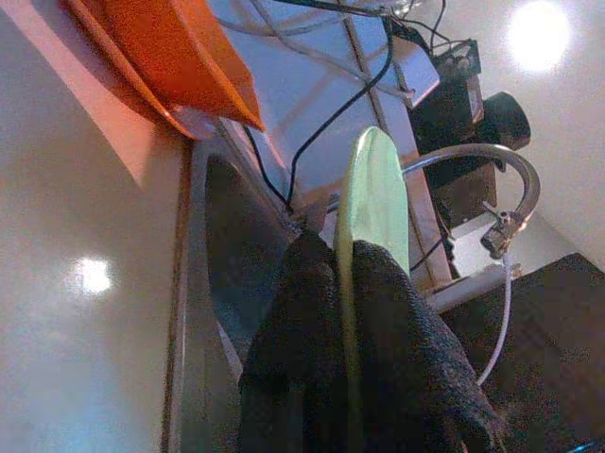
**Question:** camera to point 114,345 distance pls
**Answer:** 0.133m

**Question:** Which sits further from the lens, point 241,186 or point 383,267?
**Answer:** point 241,186

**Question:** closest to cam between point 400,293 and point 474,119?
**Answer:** point 400,293

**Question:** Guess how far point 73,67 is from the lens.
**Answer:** 0.187m

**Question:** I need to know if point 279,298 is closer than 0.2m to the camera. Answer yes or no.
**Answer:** yes

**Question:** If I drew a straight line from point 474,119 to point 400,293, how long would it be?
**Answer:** 0.737m

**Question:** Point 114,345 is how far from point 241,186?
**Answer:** 0.322m

